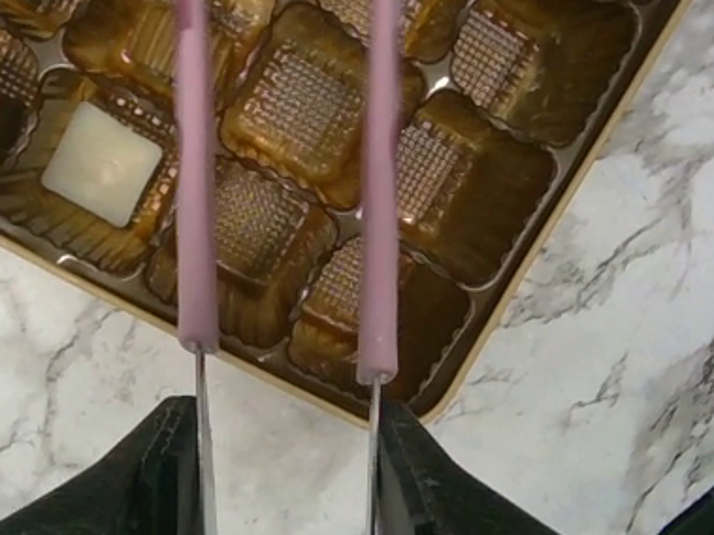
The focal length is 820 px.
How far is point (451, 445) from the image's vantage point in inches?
11.43

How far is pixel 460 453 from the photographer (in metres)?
0.292

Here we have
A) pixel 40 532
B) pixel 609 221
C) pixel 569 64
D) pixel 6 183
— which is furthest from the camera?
pixel 609 221

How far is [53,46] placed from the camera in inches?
7.83

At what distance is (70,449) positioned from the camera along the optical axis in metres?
0.270

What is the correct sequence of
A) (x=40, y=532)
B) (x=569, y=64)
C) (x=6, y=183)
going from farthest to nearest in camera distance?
(x=569, y=64) → (x=6, y=183) → (x=40, y=532)

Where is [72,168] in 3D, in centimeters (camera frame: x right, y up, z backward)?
(-8.2, 2.8, -23.3)

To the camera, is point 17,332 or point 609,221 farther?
point 609,221

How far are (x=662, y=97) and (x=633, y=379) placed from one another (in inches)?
3.87

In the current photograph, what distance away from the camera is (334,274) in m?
0.267

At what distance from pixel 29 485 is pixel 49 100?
13.2 cm

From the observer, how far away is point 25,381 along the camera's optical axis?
0.867 feet

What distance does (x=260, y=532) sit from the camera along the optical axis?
0.935 feet

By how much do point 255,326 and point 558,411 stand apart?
0.122 meters

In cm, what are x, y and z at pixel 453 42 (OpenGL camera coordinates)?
(2.7, 6.3, -23.6)

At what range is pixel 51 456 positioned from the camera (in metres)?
0.270

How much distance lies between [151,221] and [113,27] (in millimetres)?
54

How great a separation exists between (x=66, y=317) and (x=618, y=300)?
7.41 inches

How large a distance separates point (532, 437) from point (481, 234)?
0.092 m

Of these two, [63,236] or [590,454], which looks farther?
[590,454]

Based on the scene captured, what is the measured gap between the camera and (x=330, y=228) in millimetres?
249

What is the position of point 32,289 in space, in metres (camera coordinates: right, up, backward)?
(-0.105, -0.007, -0.260)

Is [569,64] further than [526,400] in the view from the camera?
No
